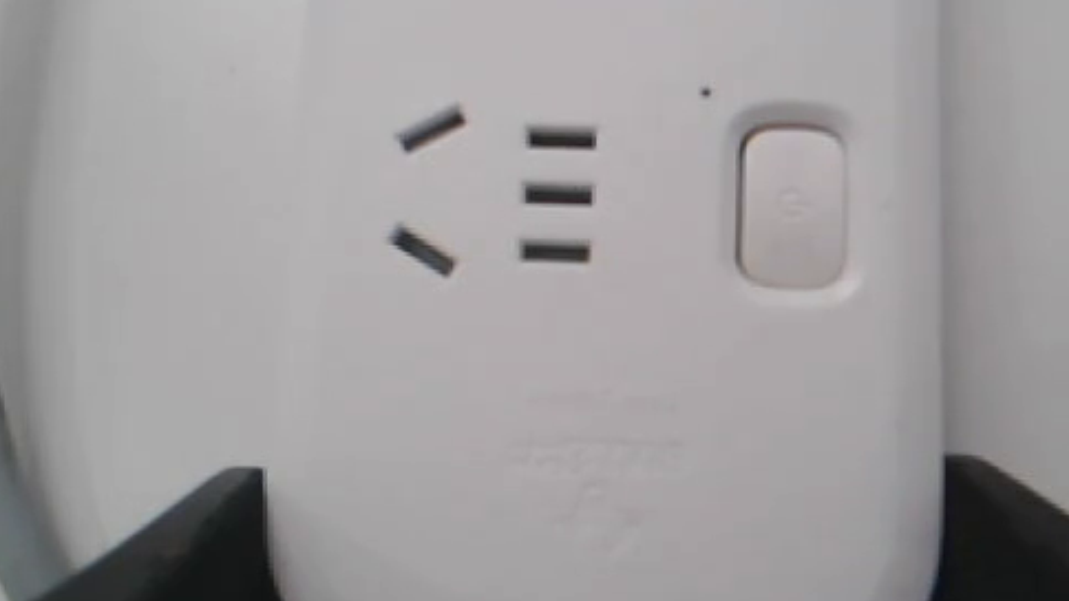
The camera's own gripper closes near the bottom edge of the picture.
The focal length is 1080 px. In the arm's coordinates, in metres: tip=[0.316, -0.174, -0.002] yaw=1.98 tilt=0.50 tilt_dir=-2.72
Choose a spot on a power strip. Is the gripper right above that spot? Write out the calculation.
Power strip: pixel (608, 431)
Where the gripper would land: (603, 585)
Offset right in the image ≈ 0.001 m
Offset up in the image ≈ 0.017 m
Image right, in the arm's axes = (cos(yaw), sin(yaw)) = (cos(1.98), sin(1.98)) = (-0.398, 0.917)
Image up, in the arm's axes = (-sin(yaw), cos(yaw)) = (-0.917, -0.398)
Move = offset right × image right + offset up × image up = 0.001 × (-0.398, 0.917) + 0.017 × (-0.917, -0.398) = (-0.016, -0.006) m
Target = tip + move = (0.316, -0.174) + (-0.016, -0.006) = (0.300, -0.180) m
Length of the move = √((-0.016)² + (-0.006)²) = 0.017 m
Lined up (within 0.02 m)? 0.017 < 0.02, so yes
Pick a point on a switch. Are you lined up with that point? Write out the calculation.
Switch: pixel (796, 166)
Where the gripper would land: (603, 585)
Offset right in the image ≈ 0.020 m
Offset up in the image ≈ 0.045 m
Image right, in the arm's axes = (cos(yaw), sin(yaw)) = (cos(1.98), sin(1.98)) = (-0.398, 0.917)
Image up, in the arm's axes = (-sin(yaw), cos(yaw)) = (-0.917, -0.398)
Move = offset right × image right + offset up × image up = 0.020 × (-0.398, 0.917) + 0.045 × (-0.917, -0.398) = (-0.049, 0.000) m
Target = tip + move = (0.316, -0.174) + (-0.049, 0.000) = (0.267, -0.174) m
Length of the move = √((-0.049)² + 0.000²) = 0.049 m
Lined up (within 0.02 m)? 0.049 ≥ 0.02, so no
